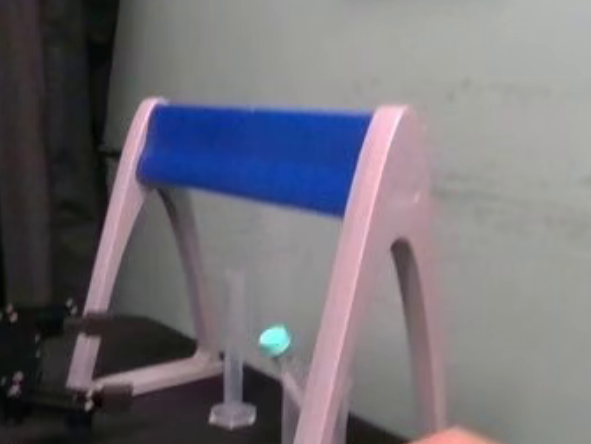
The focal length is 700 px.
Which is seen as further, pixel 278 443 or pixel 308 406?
pixel 278 443

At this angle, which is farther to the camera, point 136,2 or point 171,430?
point 136,2

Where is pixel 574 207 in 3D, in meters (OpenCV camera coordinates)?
(0.293, -0.015, 0.729)

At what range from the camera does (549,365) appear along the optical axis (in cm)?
76.1

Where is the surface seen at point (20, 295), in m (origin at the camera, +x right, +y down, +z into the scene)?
(-0.381, 0.102, 0.952)

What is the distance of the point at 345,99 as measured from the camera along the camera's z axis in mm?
966

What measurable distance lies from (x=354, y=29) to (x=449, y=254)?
1.088 feet

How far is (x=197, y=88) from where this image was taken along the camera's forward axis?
122.6 cm

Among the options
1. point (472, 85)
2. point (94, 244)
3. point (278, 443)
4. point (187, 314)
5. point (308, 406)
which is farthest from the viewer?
point (187, 314)

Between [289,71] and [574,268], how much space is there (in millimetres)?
515

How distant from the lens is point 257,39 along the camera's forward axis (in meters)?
1.095

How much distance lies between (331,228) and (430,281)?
554 mm

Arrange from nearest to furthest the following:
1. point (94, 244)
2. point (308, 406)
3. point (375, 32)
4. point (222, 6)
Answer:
point (308, 406), point (375, 32), point (94, 244), point (222, 6)

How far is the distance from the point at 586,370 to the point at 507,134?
0.891 feet

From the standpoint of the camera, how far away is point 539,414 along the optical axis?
0.774 m

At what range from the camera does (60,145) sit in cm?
95.8

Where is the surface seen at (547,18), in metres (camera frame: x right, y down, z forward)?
(0.266, -0.214, 0.739)

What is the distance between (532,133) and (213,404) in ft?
1.459

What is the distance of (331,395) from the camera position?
1.349 feet

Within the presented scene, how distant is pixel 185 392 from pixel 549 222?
0.424 m

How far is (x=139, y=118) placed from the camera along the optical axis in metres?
0.622

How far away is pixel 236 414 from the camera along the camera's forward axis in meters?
0.605
